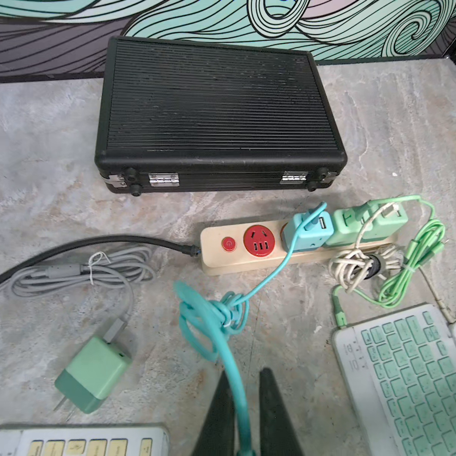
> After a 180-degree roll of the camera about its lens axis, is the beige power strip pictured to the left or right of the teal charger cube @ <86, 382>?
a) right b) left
b
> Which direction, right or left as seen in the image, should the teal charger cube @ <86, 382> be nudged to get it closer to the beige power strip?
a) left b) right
b
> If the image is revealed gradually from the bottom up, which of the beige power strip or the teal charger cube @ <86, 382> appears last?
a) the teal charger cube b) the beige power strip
b
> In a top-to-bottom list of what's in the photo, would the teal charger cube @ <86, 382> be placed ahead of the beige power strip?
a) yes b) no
b
